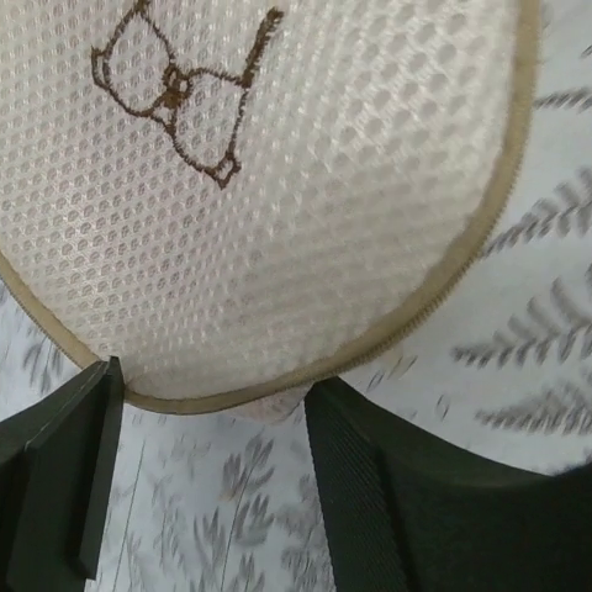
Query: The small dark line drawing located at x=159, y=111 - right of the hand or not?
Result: no
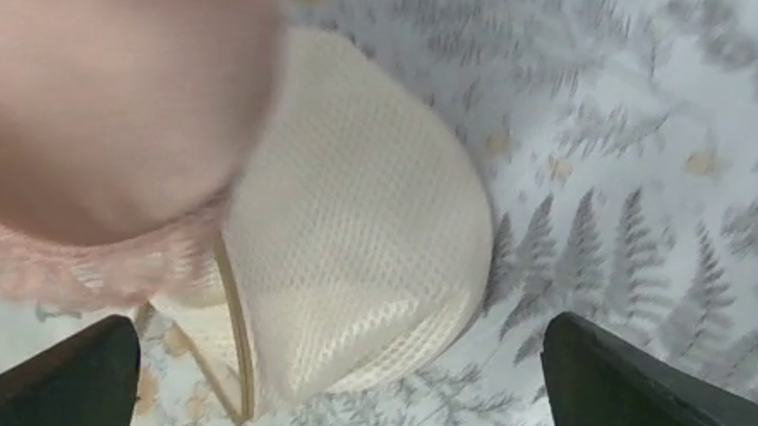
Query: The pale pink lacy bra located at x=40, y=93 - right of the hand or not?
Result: no
